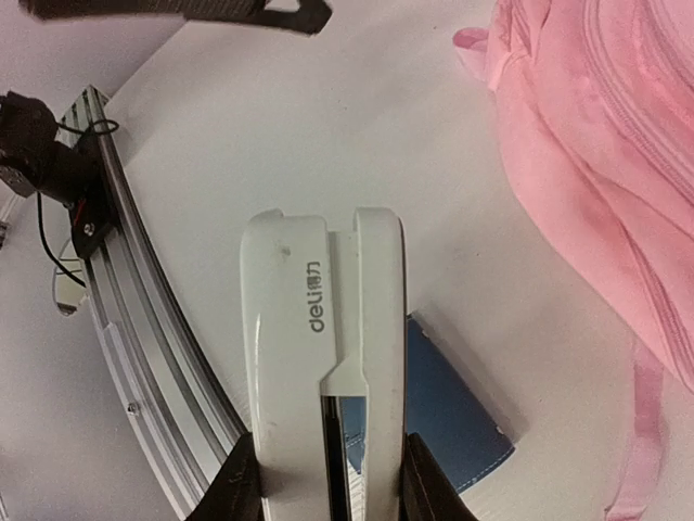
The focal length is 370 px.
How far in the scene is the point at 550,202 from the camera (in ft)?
0.609

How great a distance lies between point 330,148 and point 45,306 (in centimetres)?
40.2

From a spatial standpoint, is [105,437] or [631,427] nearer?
[631,427]

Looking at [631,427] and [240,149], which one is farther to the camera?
[240,149]

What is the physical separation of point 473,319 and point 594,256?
3.22 inches

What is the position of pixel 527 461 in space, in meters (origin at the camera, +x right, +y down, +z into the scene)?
(0.111, 0.118, 0.180)

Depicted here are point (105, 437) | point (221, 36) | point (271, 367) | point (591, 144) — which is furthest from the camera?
point (221, 36)

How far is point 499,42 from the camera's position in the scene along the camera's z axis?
0.634 feet

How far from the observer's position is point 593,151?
0.139 m

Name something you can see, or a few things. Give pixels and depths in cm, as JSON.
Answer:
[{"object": "white stapler", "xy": [322, 359], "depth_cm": 7.8}]

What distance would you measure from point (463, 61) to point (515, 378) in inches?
9.34

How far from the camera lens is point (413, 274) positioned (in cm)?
23.5

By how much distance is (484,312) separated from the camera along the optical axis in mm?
214

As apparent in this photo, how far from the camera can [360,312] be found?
0.079 meters

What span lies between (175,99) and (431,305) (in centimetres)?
36.7

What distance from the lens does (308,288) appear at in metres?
0.078

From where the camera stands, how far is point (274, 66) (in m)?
0.337

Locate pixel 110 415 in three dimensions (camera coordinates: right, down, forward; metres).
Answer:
(-0.215, 0.144, 0.285)
